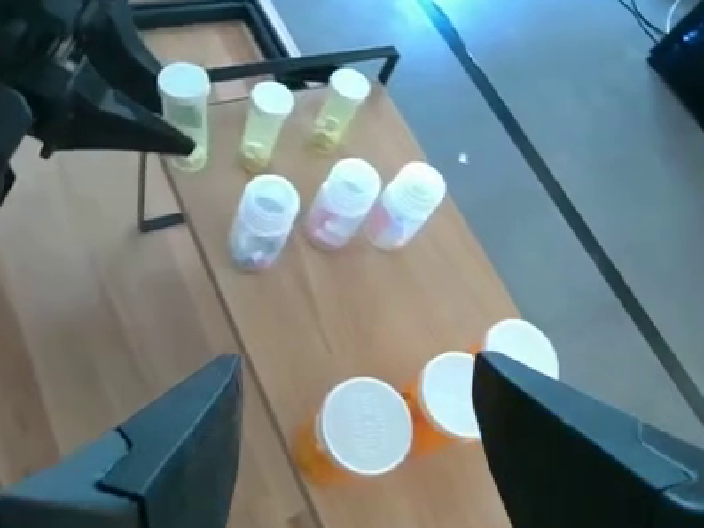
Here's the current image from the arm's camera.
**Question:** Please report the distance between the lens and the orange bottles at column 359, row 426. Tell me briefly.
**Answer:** 0.267 m, roughly.

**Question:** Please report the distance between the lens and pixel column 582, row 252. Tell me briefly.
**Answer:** 1.945 m, roughly.

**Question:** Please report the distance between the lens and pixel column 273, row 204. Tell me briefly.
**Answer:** 0.315 m, roughly.

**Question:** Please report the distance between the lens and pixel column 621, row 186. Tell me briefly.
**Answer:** 2.171 m, roughly.

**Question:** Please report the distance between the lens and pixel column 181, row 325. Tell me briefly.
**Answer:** 0.477 m, roughly.

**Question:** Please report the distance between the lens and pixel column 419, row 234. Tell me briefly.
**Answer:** 0.421 m, roughly.

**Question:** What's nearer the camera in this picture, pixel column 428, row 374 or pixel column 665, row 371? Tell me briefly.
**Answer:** Pixel column 428, row 374.

